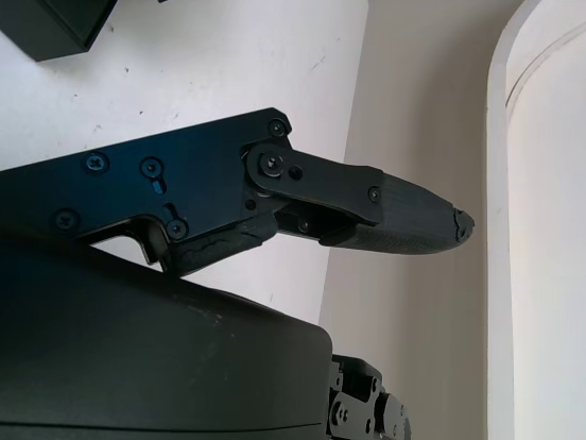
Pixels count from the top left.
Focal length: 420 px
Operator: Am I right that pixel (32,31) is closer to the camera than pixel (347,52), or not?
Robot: Yes
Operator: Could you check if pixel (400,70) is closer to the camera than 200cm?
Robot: Yes
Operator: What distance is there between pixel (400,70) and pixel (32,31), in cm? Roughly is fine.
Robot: The actual distance between pixel (400,70) and pixel (32,31) is close to 86cm.
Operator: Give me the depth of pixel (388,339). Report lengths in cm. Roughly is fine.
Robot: The z-distance from the camera to pixel (388,339) is 76cm.
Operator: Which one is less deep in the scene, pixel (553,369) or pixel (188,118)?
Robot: When pixel (553,369) and pixel (188,118) are compared by distance to the camera, the closer is pixel (188,118).
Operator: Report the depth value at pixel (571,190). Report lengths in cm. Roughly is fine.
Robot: From the viewpoint of this photo, pixel (571,190) is 72cm away.
